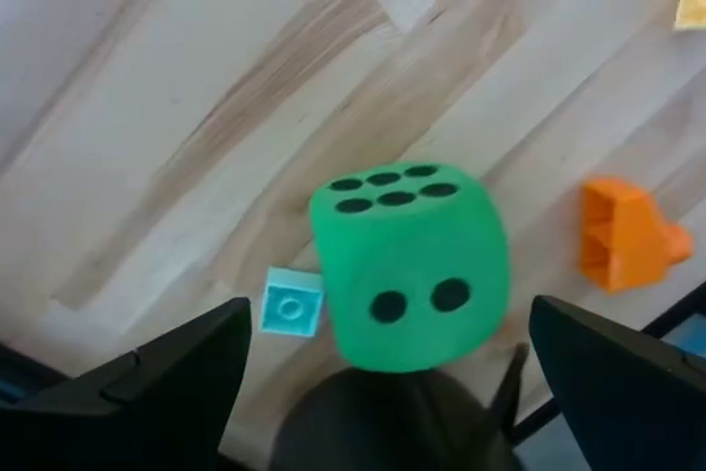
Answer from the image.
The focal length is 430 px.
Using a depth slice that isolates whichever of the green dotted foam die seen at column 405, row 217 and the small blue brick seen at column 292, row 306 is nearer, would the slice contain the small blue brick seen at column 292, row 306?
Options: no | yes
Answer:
no
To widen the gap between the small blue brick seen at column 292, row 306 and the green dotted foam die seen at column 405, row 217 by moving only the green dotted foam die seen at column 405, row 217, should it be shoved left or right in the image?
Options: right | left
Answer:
right
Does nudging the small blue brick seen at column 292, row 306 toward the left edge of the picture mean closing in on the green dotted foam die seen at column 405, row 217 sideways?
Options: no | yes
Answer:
no
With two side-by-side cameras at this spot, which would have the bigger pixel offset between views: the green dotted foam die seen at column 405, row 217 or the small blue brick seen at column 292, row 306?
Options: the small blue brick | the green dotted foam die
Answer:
the green dotted foam die
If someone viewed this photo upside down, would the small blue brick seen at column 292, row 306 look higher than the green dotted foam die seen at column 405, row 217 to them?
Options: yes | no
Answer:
yes
